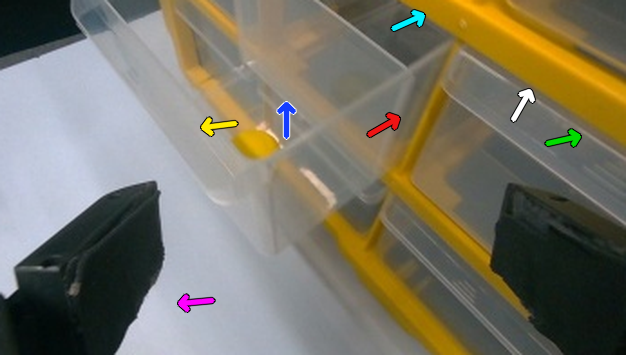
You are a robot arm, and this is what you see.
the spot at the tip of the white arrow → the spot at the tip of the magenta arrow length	10 inches
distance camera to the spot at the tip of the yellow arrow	4 inches
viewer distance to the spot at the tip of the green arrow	5 inches
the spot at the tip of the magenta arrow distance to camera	11 inches
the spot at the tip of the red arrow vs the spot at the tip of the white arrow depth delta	1 inch
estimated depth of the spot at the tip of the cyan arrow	6 inches
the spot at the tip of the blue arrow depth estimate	10 inches
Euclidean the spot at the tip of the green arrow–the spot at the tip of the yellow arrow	4 inches
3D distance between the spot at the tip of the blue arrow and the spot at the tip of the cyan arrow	5 inches
